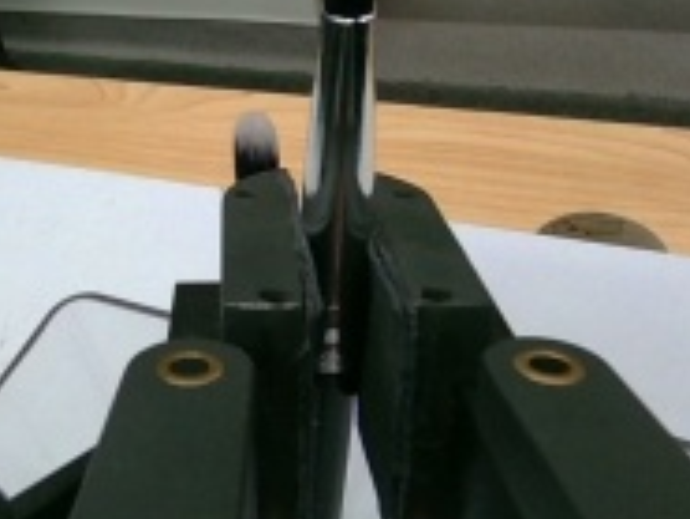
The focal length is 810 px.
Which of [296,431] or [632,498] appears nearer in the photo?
[632,498]

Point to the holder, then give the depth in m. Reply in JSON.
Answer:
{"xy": [27, 349], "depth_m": 0.152}

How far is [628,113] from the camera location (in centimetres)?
129.8

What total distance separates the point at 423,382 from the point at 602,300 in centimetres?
21.0

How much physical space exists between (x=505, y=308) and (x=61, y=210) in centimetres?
18.7

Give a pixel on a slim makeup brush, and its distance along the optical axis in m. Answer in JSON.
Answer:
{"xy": [341, 61], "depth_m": 0.089}

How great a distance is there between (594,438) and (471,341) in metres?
0.017

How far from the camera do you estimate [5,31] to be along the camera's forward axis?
1671 mm

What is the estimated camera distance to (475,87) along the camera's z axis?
139.4cm

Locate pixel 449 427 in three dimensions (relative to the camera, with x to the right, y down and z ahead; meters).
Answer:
(0.010, 0.016, 0.082)

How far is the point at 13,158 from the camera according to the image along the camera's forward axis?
401mm

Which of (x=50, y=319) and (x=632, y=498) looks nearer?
(x=632, y=498)

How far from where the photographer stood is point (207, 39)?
154.6cm

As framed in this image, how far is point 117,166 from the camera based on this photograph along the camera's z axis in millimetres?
386

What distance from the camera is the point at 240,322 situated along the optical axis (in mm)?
78

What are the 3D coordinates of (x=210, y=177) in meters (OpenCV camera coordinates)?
(-0.063, -0.038, 0.372)

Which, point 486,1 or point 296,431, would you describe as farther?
point 486,1

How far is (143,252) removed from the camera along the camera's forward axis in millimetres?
315

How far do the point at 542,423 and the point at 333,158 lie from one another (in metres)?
0.040
